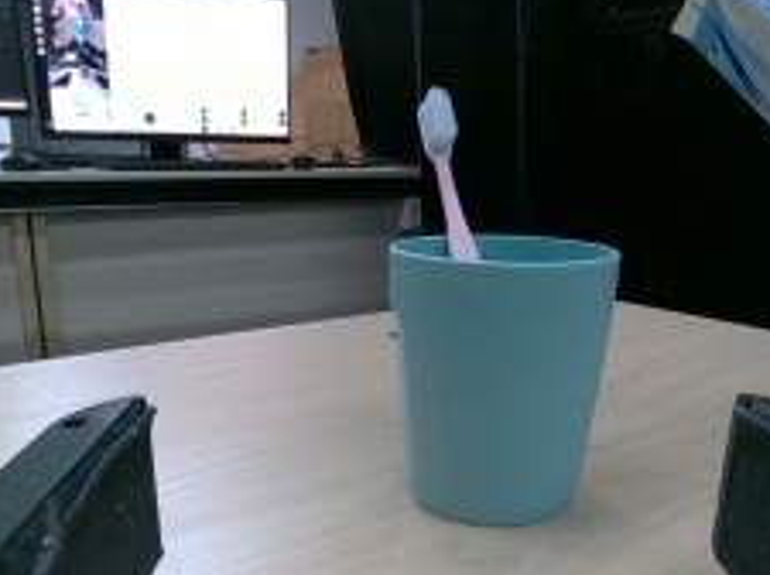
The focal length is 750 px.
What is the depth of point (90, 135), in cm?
163.5
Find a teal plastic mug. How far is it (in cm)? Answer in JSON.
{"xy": [504, 313], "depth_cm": 24.9}
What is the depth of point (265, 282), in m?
1.651
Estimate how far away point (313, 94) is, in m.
2.971
